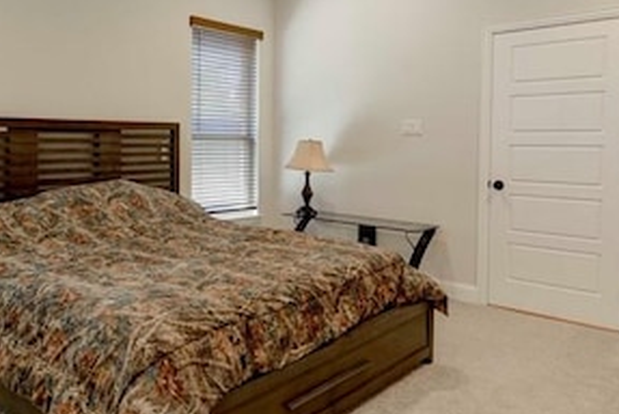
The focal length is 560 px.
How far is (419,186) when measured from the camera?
458cm

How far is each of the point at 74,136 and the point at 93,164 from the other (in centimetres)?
24

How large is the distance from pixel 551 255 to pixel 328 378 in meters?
2.32

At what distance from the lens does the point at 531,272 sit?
4.22 metres

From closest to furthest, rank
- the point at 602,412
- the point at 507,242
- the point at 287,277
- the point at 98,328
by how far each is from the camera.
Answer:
the point at 98,328
the point at 287,277
the point at 602,412
the point at 507,242

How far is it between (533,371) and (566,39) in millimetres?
2109

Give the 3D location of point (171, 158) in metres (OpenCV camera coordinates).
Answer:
(-1.11, -0.39, 4.26)

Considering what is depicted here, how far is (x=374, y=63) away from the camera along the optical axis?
465cm

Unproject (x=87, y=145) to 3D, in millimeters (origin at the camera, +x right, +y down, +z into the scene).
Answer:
(-1542, -425, 3628)

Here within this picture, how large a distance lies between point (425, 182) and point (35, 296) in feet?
10.5

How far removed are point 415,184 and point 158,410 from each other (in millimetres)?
3323

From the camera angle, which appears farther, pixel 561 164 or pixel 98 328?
pixel 561 164

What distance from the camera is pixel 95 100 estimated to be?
370 centimetres

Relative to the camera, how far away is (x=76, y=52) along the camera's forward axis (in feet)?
11.6

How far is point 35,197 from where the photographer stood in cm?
310

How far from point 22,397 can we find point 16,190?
161 cm

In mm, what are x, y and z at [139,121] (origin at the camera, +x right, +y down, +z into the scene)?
(-1294, -643, 4006)

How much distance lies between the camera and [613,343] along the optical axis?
3.74m

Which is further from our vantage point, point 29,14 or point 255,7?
point 255,7

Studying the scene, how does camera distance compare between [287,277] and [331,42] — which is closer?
[287,277]

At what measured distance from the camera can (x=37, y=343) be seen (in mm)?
1914

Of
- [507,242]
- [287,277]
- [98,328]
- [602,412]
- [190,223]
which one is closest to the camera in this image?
[98,328]

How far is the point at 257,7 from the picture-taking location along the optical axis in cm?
497
